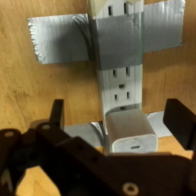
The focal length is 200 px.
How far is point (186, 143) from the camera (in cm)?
13.5
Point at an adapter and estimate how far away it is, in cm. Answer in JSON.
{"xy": [108, 88], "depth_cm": 20.9}
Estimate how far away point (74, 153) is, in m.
0.087
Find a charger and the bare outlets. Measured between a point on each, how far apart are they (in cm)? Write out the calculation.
Charger: pixel (131, 133), depth ≈ 18.9 cm
Bare outlets: pixel (121, 86), depth ≈ 21.2 cm
Offset across the image ≈ 4.6 cm
Depth offset = 21.2 - 18.9 = 2.3 cm
Straight-line distance = √(offset across the image² + depth offset²) = √(4.6² + 2.3²) = 5.1 cm
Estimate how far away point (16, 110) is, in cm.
25.3
